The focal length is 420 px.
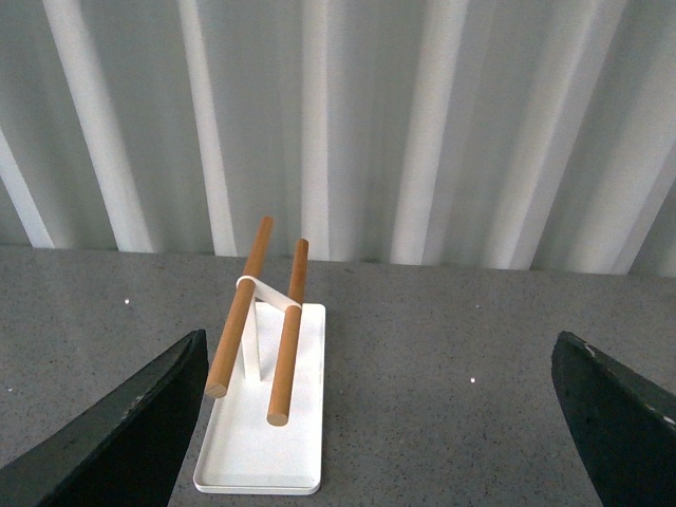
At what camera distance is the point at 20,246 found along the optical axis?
683mm

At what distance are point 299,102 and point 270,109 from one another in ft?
0.15

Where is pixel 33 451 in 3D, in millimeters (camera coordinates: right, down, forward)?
(-45, 28, 62)

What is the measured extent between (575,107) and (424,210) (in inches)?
9.24

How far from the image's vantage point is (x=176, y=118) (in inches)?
23.44

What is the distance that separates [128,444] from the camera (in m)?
0.07

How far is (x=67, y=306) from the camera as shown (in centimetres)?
55.6

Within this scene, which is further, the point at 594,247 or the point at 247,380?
the point at 594,247

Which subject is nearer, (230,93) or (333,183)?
(230,93)

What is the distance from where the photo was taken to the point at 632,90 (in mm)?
551

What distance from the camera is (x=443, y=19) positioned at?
485 mm

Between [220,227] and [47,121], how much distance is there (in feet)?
0.92

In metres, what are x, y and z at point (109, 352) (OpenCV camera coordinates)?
(-0.267, 0.107, 0.489)

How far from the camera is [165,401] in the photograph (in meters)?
0.08

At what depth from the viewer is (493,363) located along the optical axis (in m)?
0.50

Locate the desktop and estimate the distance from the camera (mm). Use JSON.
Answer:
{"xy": [443, 349], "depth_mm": 517}

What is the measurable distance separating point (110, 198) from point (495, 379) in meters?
0.59

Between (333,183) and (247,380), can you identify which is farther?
(333,183)

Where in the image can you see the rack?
(263, 401)
